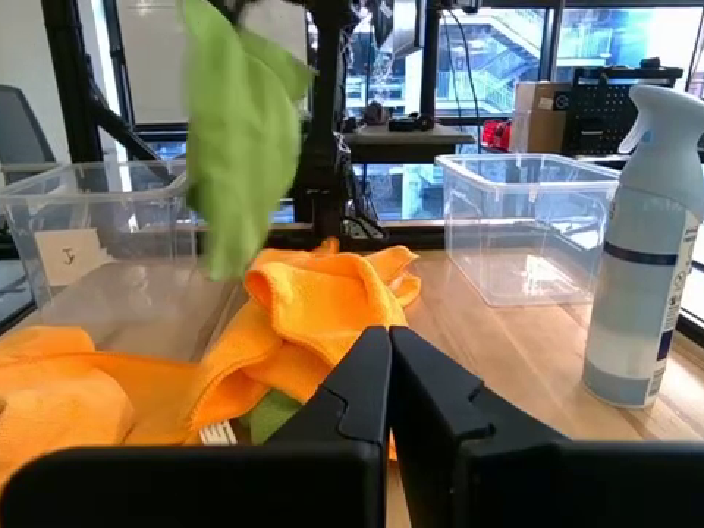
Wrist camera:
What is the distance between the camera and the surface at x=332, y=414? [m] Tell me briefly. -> Roughly 0.07 m from the viewpoint.
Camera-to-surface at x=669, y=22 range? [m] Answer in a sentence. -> It's 3.72 m away.
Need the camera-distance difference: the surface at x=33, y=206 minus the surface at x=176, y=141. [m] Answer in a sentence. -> I'd say -3.01 m.
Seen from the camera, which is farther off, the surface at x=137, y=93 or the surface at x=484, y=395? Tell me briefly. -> Farther: the surface at x=137, y=93
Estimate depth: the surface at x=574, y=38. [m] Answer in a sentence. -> Its depth is about 3.74 m.
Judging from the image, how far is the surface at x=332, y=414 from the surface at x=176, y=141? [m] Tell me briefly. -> roughly 3.76 m
